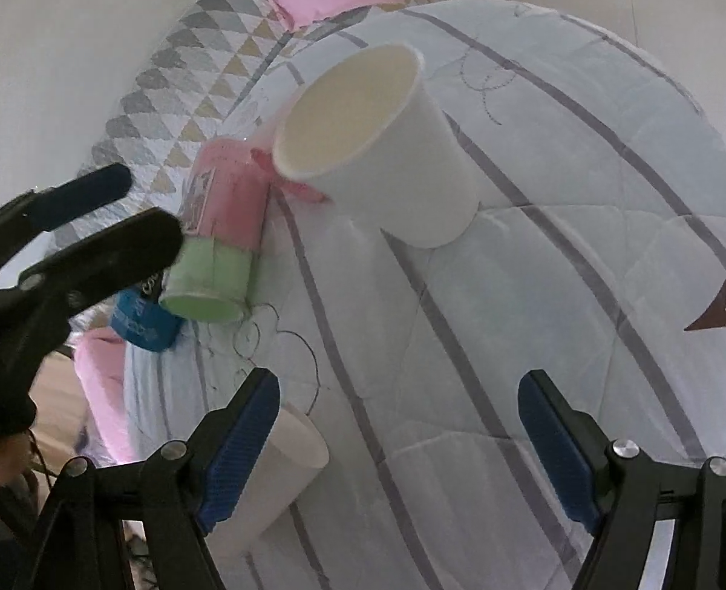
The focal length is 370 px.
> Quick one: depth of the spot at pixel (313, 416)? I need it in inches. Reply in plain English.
The camera sees the spot at pixel (313, 416) at a depth of 8.1 inches.
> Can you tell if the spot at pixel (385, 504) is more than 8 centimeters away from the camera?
yes
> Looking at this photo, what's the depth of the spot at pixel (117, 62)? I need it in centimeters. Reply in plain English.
From where the picture was taken, the spot at pixel (117, 62) is about 100.2 centimeters away.
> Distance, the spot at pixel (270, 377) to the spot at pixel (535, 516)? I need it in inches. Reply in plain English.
The spot at pixel (535, 516) lies at a distance from the spot at pixel (270, 377) of about 4.7 inches.
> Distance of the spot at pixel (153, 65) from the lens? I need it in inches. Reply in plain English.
The distance from the camera to the spot at pixel (153, 65) is 41.0 inches.
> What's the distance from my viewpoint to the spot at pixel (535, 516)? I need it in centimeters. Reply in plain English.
The spot at pixel (535, 516) is at a depth of 12.2 centimeters.
